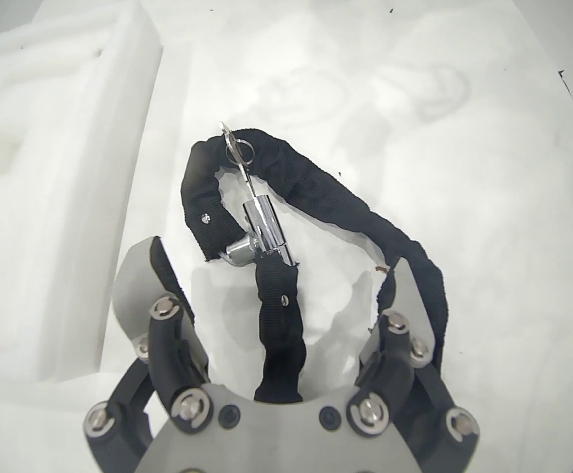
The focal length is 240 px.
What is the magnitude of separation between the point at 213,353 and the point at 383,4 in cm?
36.0

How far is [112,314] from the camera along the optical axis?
15.5cm

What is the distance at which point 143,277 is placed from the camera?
85mm

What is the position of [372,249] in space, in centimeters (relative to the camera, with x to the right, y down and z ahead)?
(5.8, 0.9, 16.1)

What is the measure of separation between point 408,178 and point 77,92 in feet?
0.853

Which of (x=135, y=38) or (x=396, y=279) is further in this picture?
(x=135, y=38)

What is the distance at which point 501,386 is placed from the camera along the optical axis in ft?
0.432

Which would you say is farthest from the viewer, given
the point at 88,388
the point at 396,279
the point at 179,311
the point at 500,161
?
the point at 500,161

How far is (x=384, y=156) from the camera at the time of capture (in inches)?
7.26

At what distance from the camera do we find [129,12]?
0.627 ft

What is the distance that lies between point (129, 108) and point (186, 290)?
0.151 meters

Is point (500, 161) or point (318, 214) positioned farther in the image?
point (500, 161)

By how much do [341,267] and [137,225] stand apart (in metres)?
0.151

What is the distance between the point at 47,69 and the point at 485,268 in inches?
15.10

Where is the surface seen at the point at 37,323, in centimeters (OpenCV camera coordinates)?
(-13.1, 4.5, 11.0)

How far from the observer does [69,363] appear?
0.124 m

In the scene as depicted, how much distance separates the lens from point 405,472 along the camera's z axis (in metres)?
0.045

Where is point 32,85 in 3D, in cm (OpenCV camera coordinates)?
(-21.8, -13.1, 18.4)

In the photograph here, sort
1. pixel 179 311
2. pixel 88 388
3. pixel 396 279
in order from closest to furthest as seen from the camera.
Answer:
pixel 179 311, pixel 396 279, pixel 88 388

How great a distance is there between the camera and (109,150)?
0.164m

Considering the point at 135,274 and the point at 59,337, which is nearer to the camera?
the point at 135,274

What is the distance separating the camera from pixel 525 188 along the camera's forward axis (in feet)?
0.566

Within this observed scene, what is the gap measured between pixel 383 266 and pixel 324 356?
6.9 centimetres
